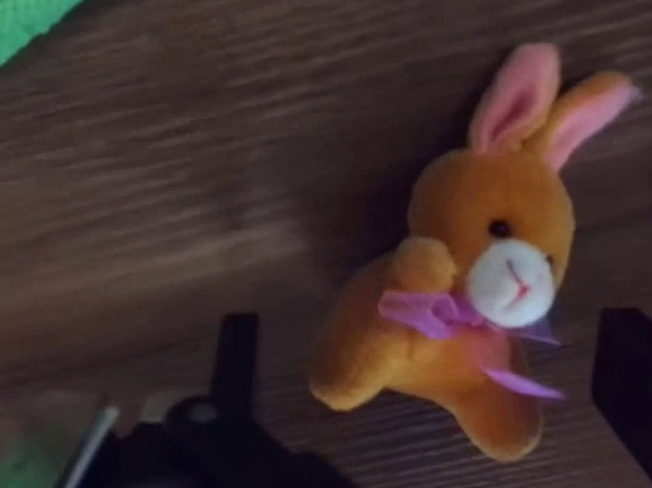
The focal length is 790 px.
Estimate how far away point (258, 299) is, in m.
0.201
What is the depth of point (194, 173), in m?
0.182
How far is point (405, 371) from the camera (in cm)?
16.6
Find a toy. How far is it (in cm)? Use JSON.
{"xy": [461, 244], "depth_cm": 16.2}
